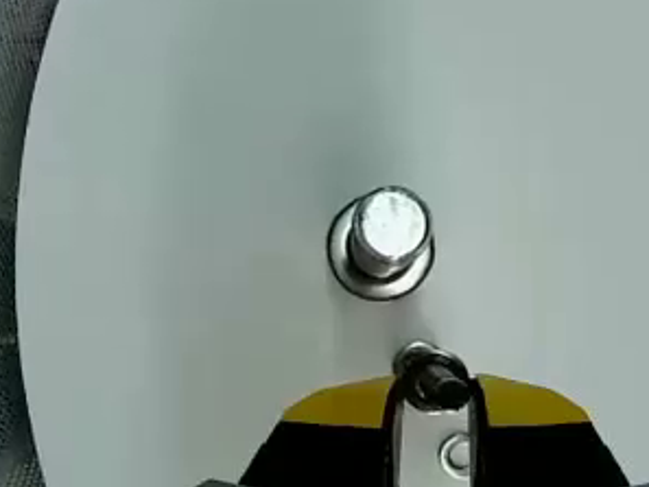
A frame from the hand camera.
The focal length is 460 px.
> What's the depth to the small steel washer seen at [455, 455]?
6.4 inches
> Camera distance of the thick bolt seen at [385, 239]?
4.2 inches
> is point [195, 234] further away than 3 inches from cam
Yep
